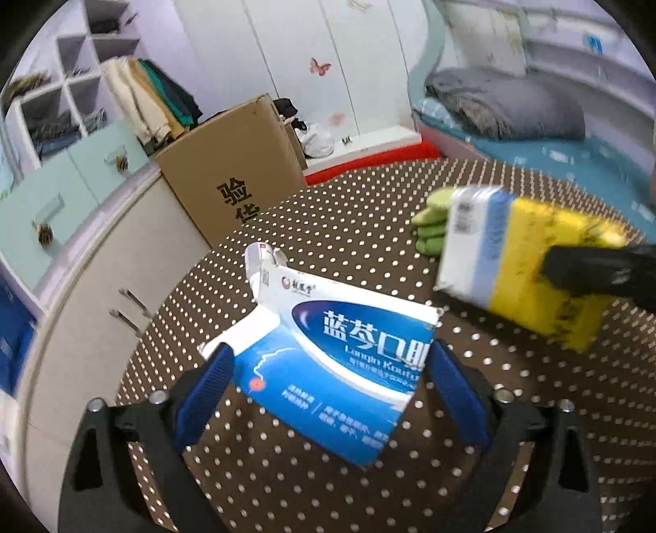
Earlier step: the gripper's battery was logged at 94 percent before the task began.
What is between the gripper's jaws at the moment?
A crumpled blue-and-white box
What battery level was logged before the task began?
The battery was logged at 94 percent.
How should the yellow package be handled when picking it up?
Grip it gently around its middle so it isn't crushed, keeping clear of the green items beside it.
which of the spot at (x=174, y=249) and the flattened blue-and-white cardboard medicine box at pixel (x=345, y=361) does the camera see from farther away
spot at (x=174, y=249)
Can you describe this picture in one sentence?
A gripper reaches over a brown polka-dot surface toward a crumpled blue-and-white box, with a yellow package, a brown carton, shelves of clothes and a bed around it.
